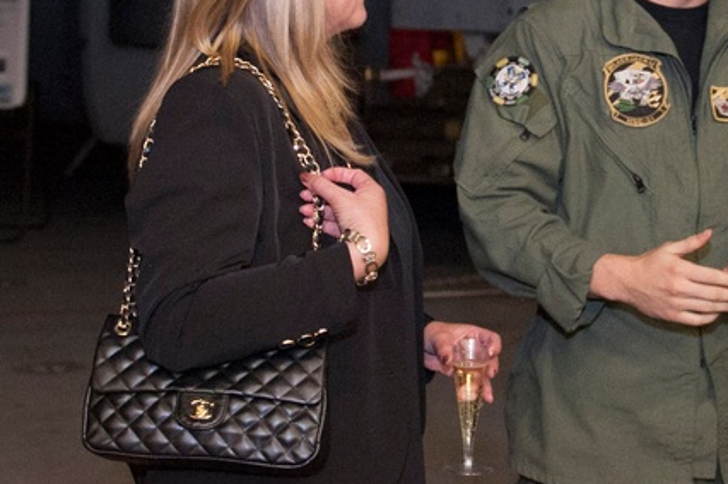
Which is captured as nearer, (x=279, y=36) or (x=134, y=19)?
(x=279, y=36)

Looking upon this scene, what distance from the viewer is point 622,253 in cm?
260

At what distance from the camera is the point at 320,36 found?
6.80ft

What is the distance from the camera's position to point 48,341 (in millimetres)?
6718

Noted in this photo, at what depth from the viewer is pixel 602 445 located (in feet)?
8.46

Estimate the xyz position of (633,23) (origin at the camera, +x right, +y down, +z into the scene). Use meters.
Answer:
(0.49, -0.39, 2.64)

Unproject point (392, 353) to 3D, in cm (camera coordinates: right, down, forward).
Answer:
(4, 16, 213)

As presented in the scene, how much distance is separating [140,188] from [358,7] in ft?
1.47

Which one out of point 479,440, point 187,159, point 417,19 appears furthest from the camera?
point 417,19

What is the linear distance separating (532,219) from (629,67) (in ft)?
1.08

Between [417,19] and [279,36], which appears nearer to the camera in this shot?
[279,36]

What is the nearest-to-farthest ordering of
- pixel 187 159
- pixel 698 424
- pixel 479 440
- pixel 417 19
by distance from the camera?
1. pixel 187 159
2. pixel 698 424
3. pixel 479 440
4. pixel 417 19

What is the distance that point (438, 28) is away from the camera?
26.8 ft

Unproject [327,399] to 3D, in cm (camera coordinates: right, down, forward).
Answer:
(-5, 21, 201)

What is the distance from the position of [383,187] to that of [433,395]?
12.2 feet

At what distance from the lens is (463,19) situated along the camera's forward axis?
8.11 m

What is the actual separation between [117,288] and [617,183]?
5509 millimetres

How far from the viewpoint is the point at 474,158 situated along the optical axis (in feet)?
8.66

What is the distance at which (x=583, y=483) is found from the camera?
2.58 meters

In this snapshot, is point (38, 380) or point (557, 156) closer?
point (557, 156)

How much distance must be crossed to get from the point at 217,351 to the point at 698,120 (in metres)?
1.12

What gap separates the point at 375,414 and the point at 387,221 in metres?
0.27

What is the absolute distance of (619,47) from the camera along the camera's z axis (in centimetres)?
264
